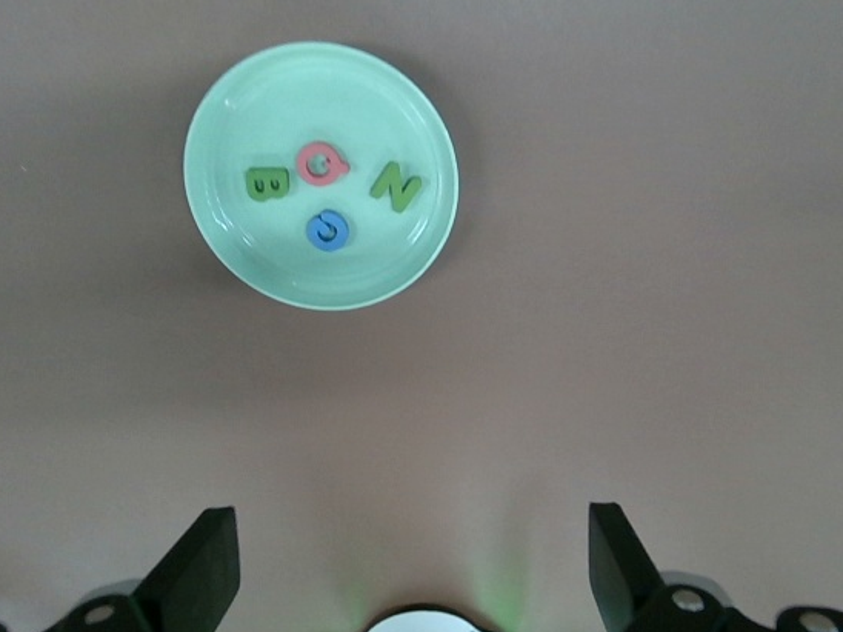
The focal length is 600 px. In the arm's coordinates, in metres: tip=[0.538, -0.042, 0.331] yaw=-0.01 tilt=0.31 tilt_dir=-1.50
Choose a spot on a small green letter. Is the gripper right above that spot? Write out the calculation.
Small green letter: pixel (389, 180)
Where the gripper would land: (423, 199)
Error right in the picture ≈ -0.024 m
Error up in the picture ≈ 0.016 m
Picture right, in the arm's axes = (cos(yaw), sin(yaw)) = (cos(-0.01), sin(-0.01)) = (1.000, -0.010)
Picture up, in the arm's axes = (-sin(yaw), cos(yaw)) = (0.010, 1.000)
Move = error right × picture right + error up × picture up = -0.024 × (1.000, -0.010) + 0.016 × (0.010, 1.000) = (-0.024, 0.016) m
Goal = tip + move = (0.538, -0.042) + (-0.024, 0.016) = (0.514, -0.026) m
Distance to move = √((-0.024)² + 0.016²) = 0.029 m
Lined up (within 0.02 m)? 0.029 ≥ 0.02, so no
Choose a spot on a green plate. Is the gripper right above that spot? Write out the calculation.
Green plate: pixel (273, 206)
Where the gripper would land: (423, 199)
Error right in the picture ≈ -0.116 m
Error up in the picture ≈ -0.004 m
Picture right, in the arm's axes = (cos(yaw), sin(yaw)) = (cos(-0.01), sin(-0.01)) = (1.000, -0.010)
Picture up, in the arm's axes = (-sin(yaw), cos(yaw)) = (0.010, 1.000)
Move = error right × picture right + error up × picture up = -0.116 × (1.000, -0.010) + (-0.004) × (0.010, 1.000) = (-0.116, -0.003) m
Goal = tip + move = (0.538, -0.042) + (-0.116, -0.003) = (0.422, -0.045) m
Distance to move = √((-0.116)² + (-0.003)²) = 0.116 m
Lined up (within 0.02 m)? 0.116 ≥ 0.02, so no
